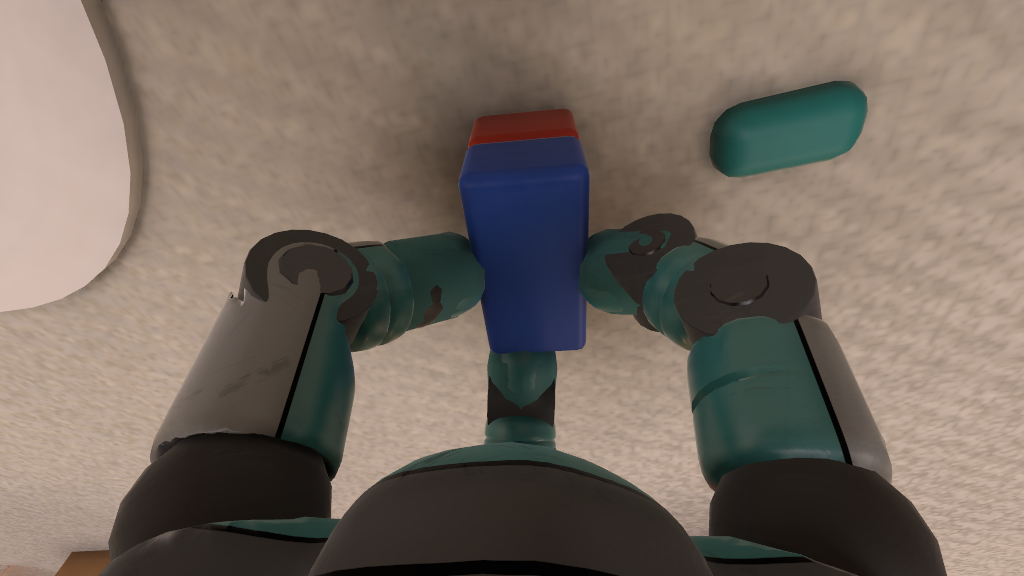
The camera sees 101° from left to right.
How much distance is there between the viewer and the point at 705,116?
0.12 m

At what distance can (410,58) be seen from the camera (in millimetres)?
117

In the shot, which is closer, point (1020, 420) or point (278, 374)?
point (278, 374)

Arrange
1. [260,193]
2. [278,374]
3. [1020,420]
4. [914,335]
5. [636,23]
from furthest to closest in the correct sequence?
[1020,420], [914,335], [260,193], [636,23], [278,374]

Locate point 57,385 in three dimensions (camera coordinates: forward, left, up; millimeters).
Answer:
(237, 255, -55)

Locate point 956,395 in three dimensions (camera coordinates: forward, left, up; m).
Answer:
(0.207, -0.219, -0.053)

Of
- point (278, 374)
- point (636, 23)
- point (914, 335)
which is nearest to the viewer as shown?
point (278, 374)

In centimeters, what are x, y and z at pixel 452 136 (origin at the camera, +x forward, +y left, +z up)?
(13.1, 1.9, 4.7)

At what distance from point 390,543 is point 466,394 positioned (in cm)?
20.0

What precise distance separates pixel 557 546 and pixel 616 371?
18.7cm

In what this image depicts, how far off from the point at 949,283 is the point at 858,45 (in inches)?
4.36

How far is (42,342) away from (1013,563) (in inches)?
27.78

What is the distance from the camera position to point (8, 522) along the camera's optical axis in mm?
400

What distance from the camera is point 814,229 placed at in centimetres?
14.8

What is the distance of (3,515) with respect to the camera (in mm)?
388

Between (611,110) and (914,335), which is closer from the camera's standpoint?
(611,110)

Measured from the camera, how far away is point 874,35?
10.9cm

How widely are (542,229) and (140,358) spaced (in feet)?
0.77

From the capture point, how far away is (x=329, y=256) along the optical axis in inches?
3.17

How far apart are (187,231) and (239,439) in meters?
0.14

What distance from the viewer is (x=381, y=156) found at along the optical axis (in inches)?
5.39

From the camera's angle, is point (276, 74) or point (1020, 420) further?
point (1020, 420)

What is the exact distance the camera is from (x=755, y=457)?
0.06m
